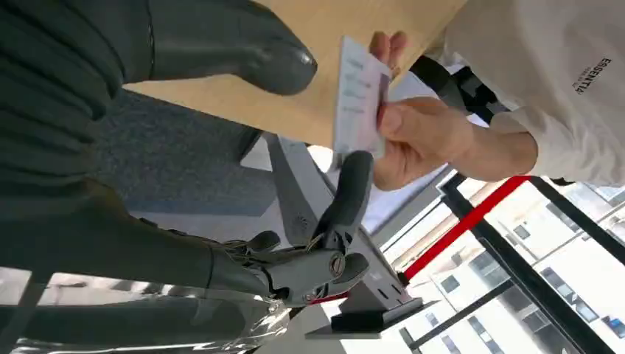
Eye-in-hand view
### Calculate the distance from the spot at (238,99) to the spot at (298,195). (Unit: meters)
0.96 metres.

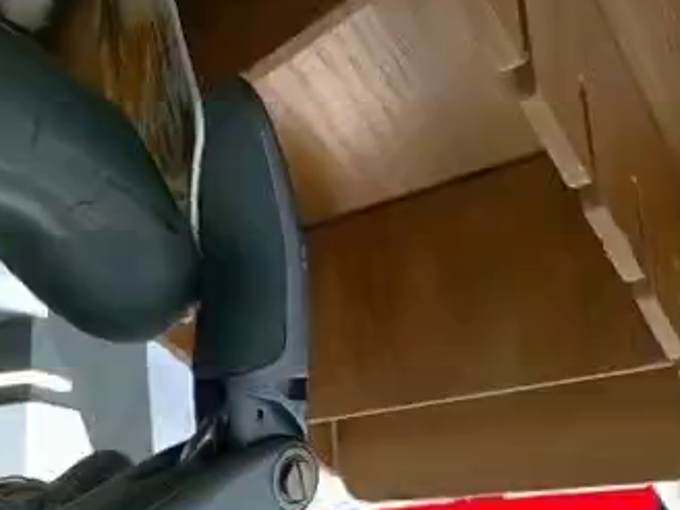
### Calculate the distance from the spot at (465,467) to the spot at (388,193). (Unit: meters)
0.08 metres.

